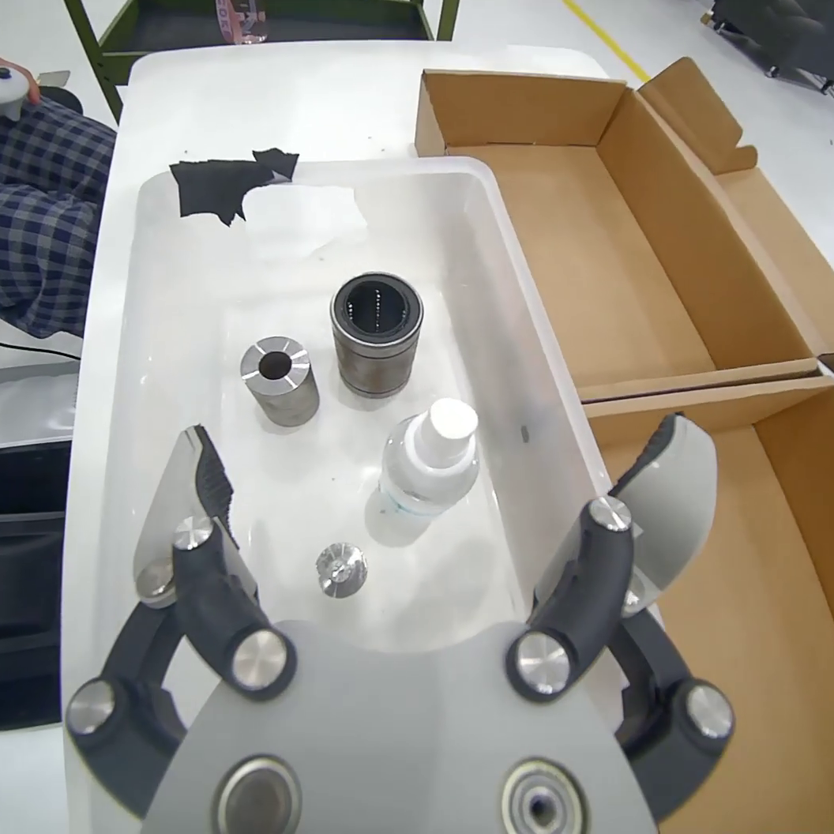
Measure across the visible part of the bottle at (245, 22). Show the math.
Actual size ≈ 9.6 cm
Edges: (219, 22), (266, 22)
Size in the image = 266 − 219 = 47 px
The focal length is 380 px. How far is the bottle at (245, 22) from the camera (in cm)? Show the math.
Depth = focal length × actual size ÷ size in the image = 380 × 9.6 ÷ 47 = 77.6 cm
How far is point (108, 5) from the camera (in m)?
1.586
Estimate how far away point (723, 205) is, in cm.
28.4
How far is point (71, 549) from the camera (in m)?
0.206
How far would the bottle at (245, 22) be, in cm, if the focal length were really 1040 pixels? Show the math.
Depth = focal length × actual size ÷ size in the image = 1040 × 9.6 ÷ 47 = 212.4 cm
